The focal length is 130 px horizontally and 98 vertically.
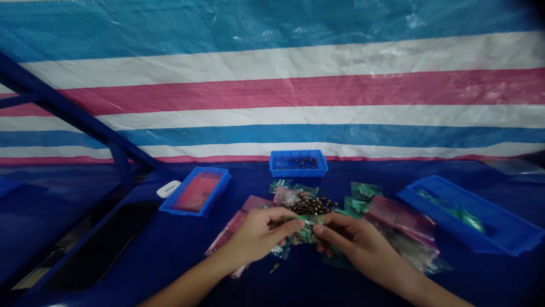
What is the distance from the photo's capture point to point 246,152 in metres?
0.430

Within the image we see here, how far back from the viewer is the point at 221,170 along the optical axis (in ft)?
1.192

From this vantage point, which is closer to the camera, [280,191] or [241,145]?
[280,191]

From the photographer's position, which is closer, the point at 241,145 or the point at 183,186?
the point at 183,186

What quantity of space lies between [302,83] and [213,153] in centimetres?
35.4

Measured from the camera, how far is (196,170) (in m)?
0.371

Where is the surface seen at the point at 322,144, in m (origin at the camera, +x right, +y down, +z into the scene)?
(0.150, -0.039, 0.399)

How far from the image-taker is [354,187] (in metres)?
0.336

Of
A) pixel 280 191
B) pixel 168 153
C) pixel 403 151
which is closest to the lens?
pixel 280 191

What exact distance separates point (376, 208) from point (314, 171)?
16.0 centimetres

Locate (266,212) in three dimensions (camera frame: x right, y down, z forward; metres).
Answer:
(-0.008, 0.121, 0.210)

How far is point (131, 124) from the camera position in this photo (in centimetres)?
35.2

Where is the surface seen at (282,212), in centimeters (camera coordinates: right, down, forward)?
(1.8, 12.5, 21.9)

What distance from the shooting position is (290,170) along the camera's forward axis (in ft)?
1.139

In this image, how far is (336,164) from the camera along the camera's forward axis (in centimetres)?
44.4

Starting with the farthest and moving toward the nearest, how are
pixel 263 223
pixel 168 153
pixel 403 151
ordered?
1. pixel 168 153
2. pixel 403 151
3. pixel 263 223

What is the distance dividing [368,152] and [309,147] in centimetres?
16.7

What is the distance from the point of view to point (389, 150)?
37.1 centimetres

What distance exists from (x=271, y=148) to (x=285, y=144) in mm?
46

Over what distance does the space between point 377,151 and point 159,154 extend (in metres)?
0.672

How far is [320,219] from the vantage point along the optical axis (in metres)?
0.215

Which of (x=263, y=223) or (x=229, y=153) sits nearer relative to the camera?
(x=263, y=223)

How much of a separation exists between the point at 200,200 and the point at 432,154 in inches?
25.00
